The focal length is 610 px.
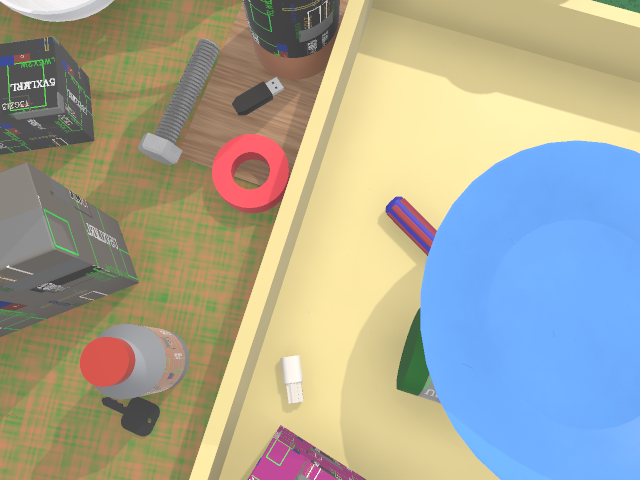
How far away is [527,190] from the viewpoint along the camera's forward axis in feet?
1.430

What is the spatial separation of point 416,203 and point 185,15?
0.881 feet

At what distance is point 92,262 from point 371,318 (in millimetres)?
218

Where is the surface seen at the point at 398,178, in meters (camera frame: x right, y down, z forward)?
(0.066, -0.052, 0.518)

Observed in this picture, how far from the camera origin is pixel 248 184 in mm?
523

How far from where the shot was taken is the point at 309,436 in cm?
47.9

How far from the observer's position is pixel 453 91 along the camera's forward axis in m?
0.532

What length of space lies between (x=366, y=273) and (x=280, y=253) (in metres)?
0.098

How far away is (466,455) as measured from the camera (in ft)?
1.560

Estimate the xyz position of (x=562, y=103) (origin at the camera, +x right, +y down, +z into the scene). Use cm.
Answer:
(21.0, -11.8, 52.9)

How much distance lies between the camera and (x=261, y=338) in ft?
1.543

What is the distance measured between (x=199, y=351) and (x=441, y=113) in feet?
0.939

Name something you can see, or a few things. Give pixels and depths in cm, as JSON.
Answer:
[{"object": "plug", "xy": [257, 96], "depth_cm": 52.4}]

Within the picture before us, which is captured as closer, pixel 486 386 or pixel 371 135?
pixel 486 386

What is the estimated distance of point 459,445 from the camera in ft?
1.565

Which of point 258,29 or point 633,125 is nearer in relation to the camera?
point 258,29

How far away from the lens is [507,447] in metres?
0.395

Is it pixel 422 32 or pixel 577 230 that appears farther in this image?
pixel 422 32
